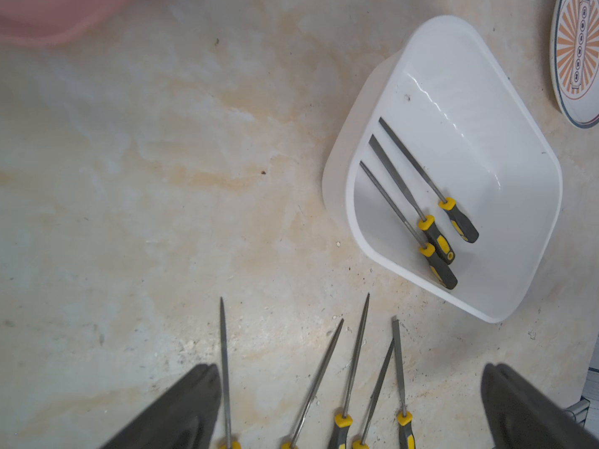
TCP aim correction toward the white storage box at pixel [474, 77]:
Right by 10.6 centimetres, then up by 7.5 centimetres
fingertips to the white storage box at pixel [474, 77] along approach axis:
17.7 centimetres
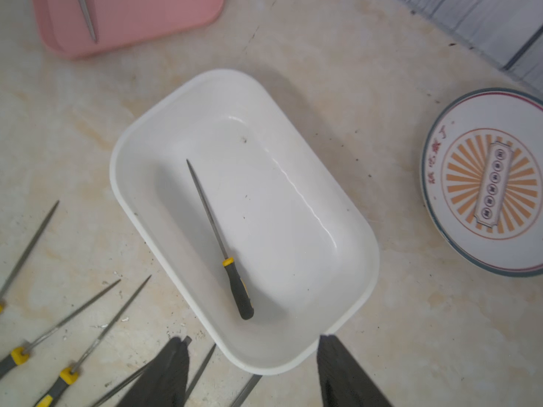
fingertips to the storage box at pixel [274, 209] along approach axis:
17.9 centimetres
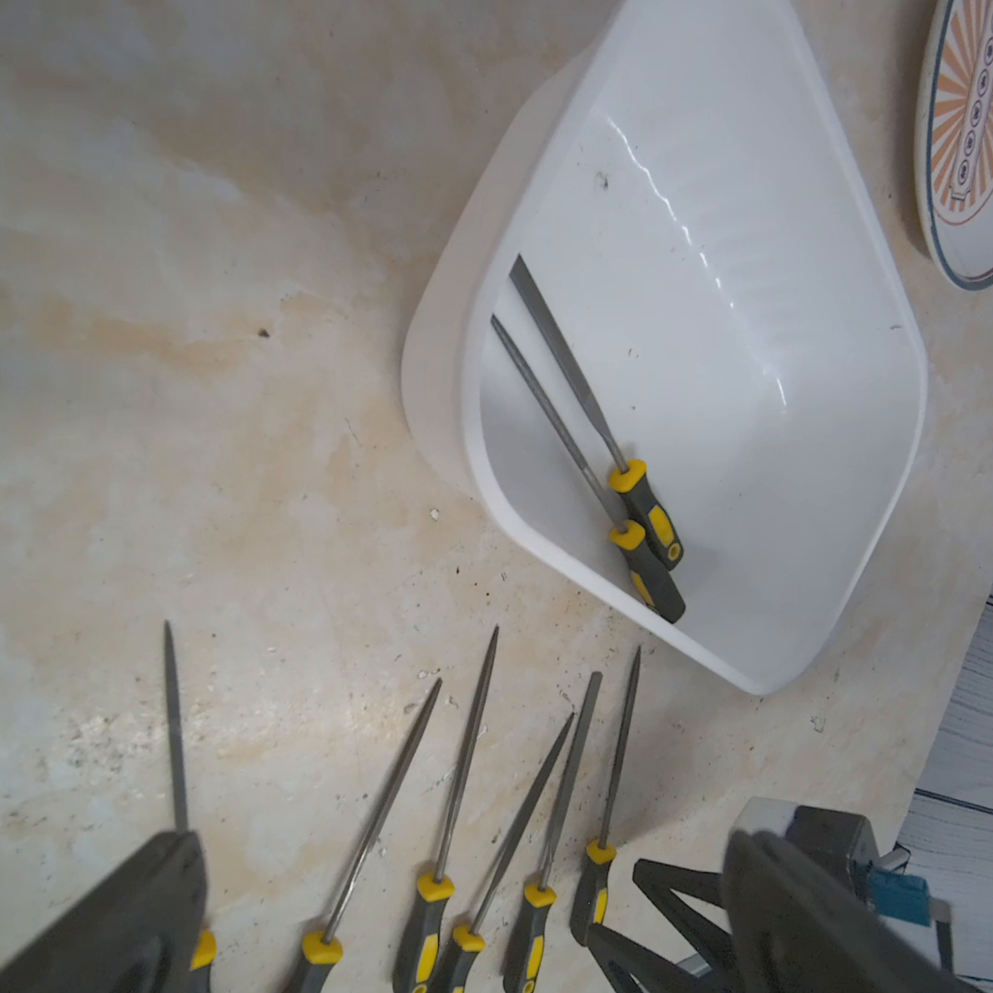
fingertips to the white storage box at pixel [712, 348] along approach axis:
20.4 centimetres
